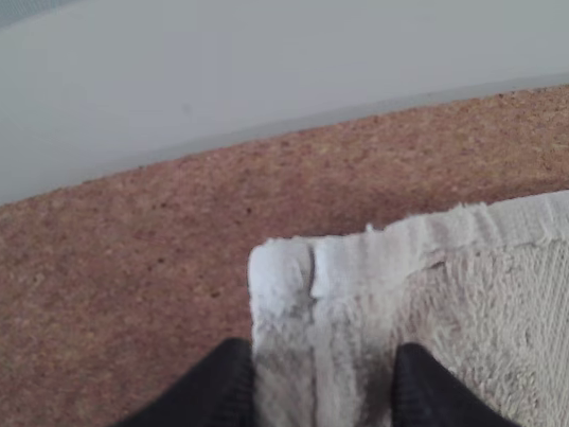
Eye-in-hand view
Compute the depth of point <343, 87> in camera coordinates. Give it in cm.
12.1cm
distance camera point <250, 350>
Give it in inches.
3.6in
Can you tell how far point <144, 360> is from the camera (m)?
0.105m
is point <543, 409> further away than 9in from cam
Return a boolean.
false
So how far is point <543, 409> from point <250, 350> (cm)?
6.4cm
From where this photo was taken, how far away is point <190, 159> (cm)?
11.4cm
